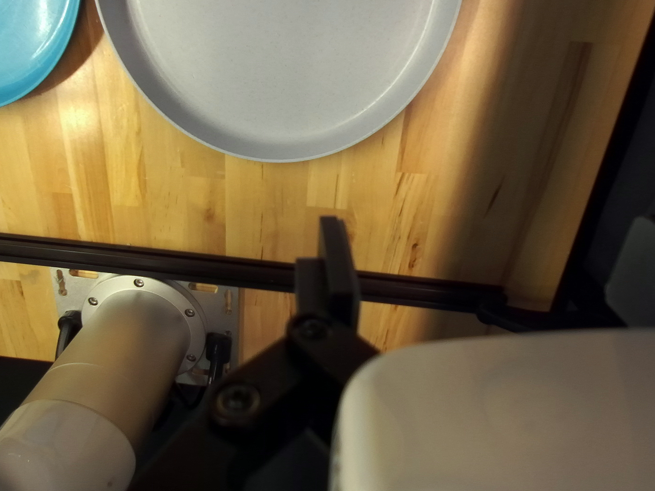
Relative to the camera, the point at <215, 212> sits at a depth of 16.6 inches.
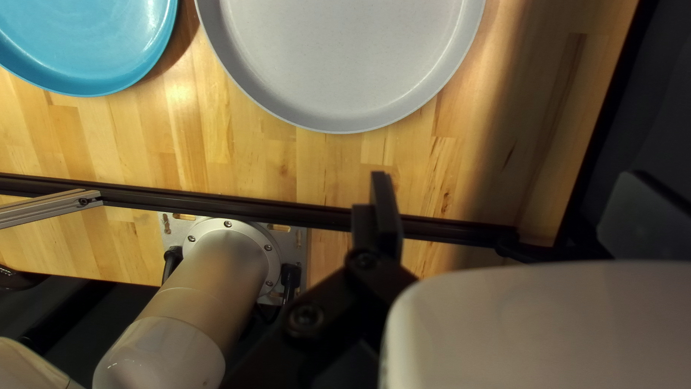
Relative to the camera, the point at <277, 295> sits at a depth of 19.7 inches.
